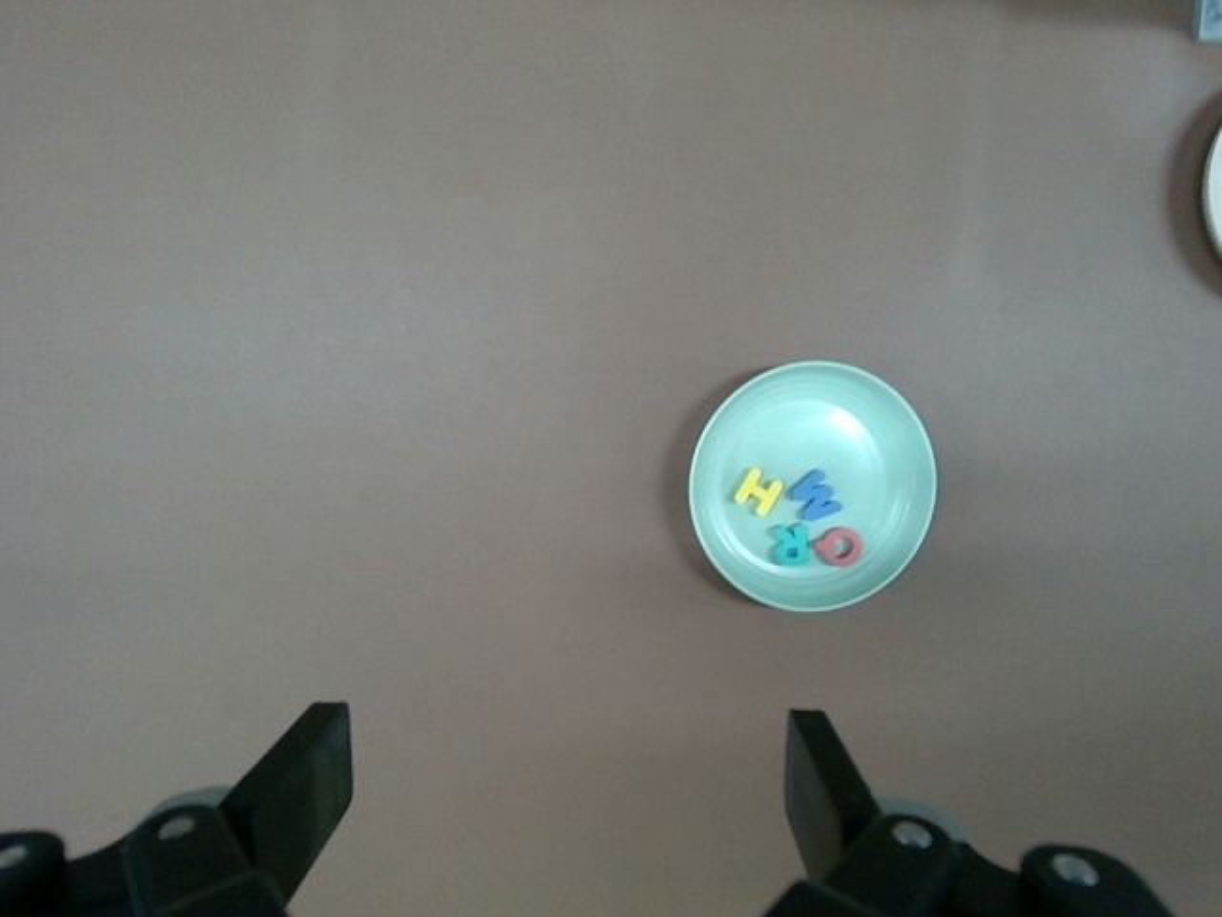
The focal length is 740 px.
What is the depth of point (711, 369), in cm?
59.9
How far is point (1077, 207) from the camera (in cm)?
60.5
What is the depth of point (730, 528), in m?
0.607
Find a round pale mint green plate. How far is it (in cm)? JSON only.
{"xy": [804, 419], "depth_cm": 60.4}
